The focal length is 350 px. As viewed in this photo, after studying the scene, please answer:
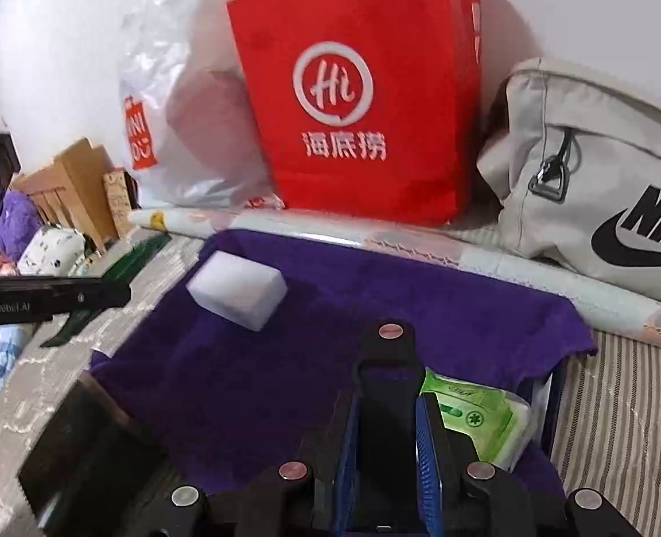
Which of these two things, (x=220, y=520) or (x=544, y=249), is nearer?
(x=220, y=520)

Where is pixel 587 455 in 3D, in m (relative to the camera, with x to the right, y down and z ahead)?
(0.163, 0.118, 0.159)

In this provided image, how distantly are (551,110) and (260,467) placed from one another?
1.129 ft

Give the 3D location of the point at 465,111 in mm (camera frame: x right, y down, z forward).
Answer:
(115, -147, 282)

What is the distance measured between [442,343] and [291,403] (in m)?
0.12

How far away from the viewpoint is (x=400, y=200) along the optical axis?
1.135ft

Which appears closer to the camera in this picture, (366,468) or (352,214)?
(366,468)

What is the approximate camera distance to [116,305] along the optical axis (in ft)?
0.68

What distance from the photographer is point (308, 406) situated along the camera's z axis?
232 millimetres

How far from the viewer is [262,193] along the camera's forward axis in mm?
448

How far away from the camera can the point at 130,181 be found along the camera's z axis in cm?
77.3

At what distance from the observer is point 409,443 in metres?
0.10

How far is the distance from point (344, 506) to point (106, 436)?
0.20m

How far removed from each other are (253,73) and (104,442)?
1.172ft

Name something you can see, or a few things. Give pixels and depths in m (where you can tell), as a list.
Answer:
- dark tin (88,474)
- green tissue pack (475,422): 0.159 m
- rolled sheet (552,279): 0.230 m
- beige Nike bag (650,198): 0.179 m
- sponge (237,290): 0.290 m

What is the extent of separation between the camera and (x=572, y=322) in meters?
0.20

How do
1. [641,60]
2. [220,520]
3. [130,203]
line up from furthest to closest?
[130,203] > [641,60] > [220,520]

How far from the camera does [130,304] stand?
0.38 metres
